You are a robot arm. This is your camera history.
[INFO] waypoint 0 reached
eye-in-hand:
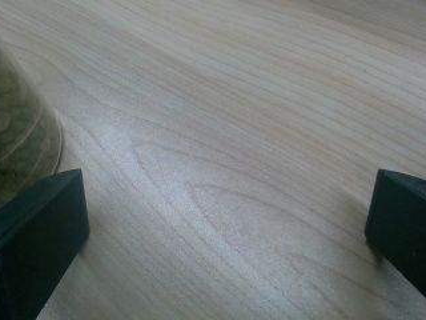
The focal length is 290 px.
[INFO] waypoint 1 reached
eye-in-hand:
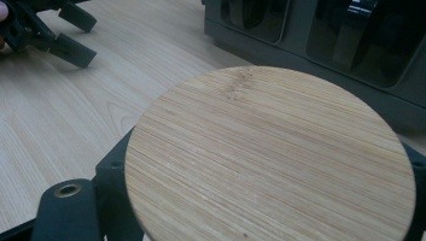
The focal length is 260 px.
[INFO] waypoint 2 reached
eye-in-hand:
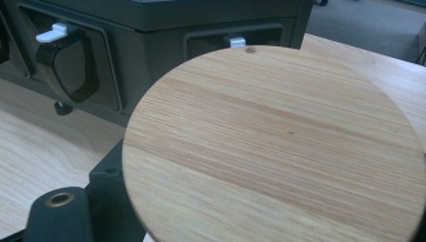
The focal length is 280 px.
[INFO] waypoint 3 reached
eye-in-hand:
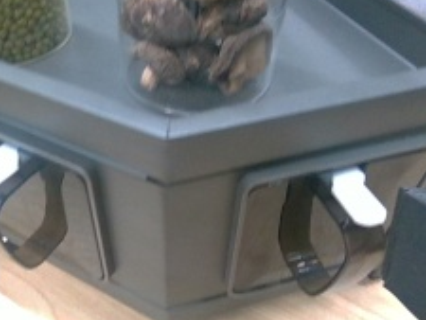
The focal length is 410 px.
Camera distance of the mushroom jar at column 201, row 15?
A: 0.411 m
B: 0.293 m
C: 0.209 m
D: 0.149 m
D
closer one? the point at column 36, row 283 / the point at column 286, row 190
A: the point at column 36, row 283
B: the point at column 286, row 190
B
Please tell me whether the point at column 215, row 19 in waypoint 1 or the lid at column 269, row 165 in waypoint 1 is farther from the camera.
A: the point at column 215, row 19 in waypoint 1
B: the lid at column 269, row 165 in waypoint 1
A
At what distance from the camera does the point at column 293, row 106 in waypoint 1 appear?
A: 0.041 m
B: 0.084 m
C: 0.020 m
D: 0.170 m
B
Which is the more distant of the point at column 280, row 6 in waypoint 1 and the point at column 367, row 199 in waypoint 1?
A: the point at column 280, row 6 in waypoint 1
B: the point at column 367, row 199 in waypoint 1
A
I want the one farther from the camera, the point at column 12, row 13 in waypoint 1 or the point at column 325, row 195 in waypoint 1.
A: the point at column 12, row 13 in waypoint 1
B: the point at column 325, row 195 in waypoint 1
A
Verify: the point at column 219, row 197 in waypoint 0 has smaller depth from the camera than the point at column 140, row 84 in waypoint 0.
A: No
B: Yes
B
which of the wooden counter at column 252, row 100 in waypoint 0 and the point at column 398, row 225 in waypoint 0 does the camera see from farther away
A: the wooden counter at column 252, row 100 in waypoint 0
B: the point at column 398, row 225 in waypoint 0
A
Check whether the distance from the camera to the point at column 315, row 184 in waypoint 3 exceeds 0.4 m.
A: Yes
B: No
B
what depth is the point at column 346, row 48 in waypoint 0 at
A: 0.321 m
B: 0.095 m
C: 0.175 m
C
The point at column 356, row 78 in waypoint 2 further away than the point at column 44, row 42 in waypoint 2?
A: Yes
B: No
B
